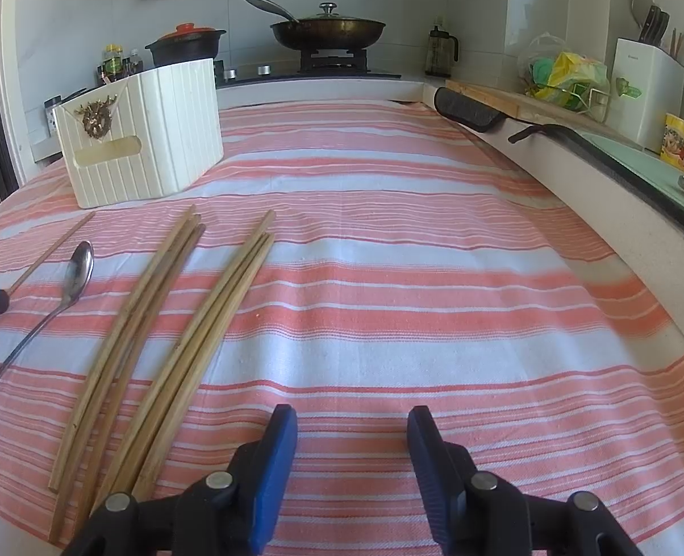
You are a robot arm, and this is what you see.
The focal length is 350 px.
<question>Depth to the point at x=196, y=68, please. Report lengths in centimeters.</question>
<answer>Estimated at 27.9 centimeters.</answer>
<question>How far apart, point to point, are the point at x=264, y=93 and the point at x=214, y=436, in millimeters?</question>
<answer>I get 726 millimeters.</answer>
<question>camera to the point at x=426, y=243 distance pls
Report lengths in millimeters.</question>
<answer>The depth is 216 millimeters.</answer>
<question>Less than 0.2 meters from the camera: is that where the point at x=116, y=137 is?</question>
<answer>No</answer>
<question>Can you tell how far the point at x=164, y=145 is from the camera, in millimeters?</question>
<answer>I'd say 269 millimeters.</answer>
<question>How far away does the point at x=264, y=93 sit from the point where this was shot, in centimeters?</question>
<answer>Roughly 66.4 centimeters from the viewpoint.</answer>
